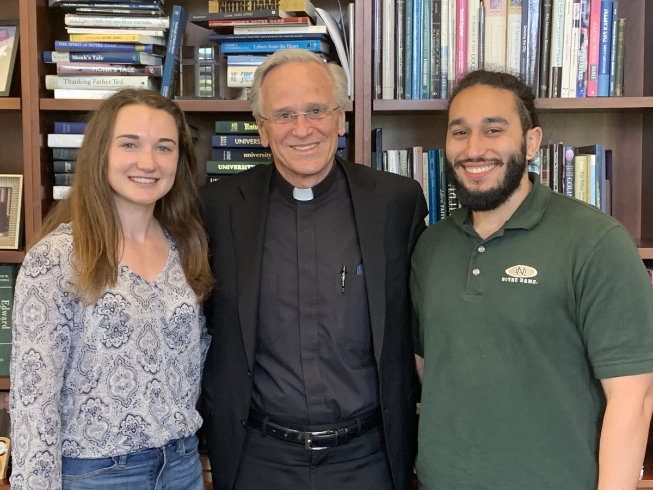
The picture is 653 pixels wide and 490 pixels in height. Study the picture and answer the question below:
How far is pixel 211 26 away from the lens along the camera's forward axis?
6.72 feet

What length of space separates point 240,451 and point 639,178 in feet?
5.58

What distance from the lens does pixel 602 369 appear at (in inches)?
53.2

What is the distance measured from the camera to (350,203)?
187cm

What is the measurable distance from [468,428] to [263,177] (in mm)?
924

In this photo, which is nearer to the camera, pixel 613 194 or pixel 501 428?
pixel 501 428

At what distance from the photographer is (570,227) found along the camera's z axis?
1442 mm

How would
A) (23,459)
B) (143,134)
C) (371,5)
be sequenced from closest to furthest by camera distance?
(23,459) < (143,134) < (371,5)

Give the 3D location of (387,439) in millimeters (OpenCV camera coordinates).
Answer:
(165, 526, 1699)

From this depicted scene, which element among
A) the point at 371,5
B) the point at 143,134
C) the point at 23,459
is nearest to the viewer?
the point at 23,459

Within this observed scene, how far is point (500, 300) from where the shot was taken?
1458 mm

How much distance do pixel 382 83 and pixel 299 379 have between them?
3.22 ft

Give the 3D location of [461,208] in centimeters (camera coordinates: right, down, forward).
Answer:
(36, -10, 168)

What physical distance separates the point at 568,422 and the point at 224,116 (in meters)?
1.59

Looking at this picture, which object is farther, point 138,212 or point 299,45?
point 299,45

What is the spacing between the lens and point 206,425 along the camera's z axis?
1.81 metres

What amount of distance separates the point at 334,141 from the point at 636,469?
113cm

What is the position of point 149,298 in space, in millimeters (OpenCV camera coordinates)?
(-425, 128, 1510)

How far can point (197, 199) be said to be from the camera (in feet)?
6.12

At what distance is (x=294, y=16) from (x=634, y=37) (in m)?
1.24

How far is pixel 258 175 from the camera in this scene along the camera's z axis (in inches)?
75.1

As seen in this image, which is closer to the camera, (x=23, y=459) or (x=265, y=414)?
(x=23, y=459)

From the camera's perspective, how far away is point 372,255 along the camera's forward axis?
175 centimetres
